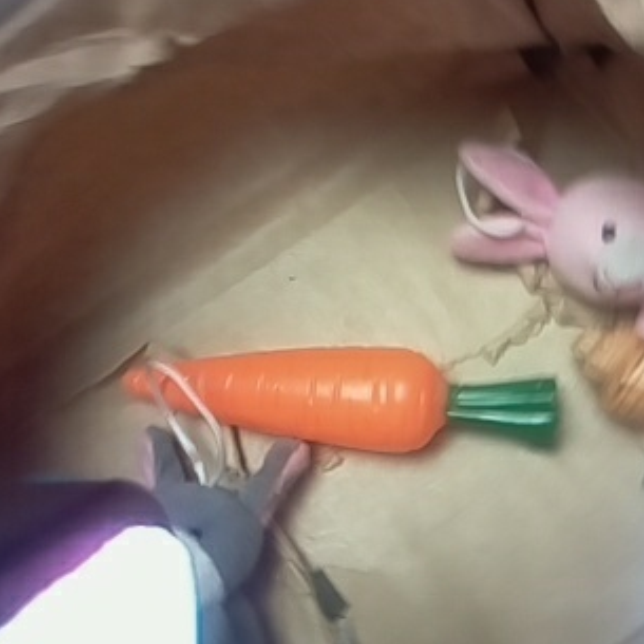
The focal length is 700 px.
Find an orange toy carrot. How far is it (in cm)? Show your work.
Pixel: (368, 400)
Opposite edges: (191, 387), (556, 411)
Size in the image = sqrt((556 - 191)^2 + (411 - 387)^2) = 366 px
True size ≈ 10.7 cm
Distance from the camera = focal length * true size / size in the image = 700 * 10.7 / 366 = 20.5 cm
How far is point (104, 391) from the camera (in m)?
0.222
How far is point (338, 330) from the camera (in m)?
0.219
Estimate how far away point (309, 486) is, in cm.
20.7
